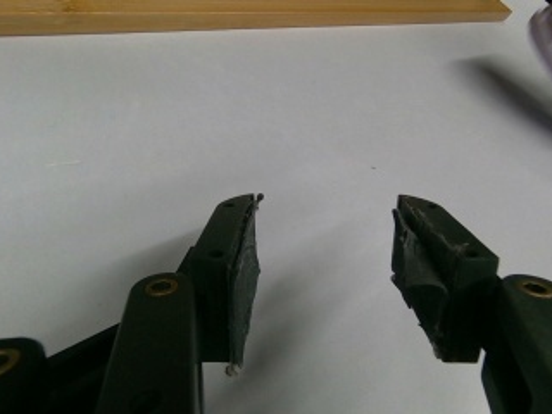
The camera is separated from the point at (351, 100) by 8.0 in.
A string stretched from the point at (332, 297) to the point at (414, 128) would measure 4.8 in.
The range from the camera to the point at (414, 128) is 8.2 in.
